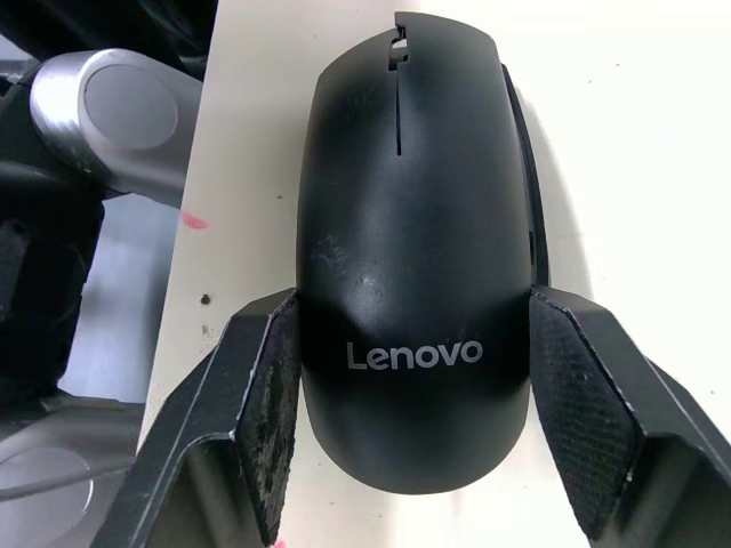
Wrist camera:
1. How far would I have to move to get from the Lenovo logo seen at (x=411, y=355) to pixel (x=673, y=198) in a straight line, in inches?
4.1in
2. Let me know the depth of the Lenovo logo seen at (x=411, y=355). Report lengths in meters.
0.085m
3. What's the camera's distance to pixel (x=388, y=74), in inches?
4.0in
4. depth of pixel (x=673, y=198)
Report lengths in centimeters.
13.3cm
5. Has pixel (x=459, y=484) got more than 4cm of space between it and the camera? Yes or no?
yes
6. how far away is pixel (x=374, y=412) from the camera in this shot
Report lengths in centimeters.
8.6cm
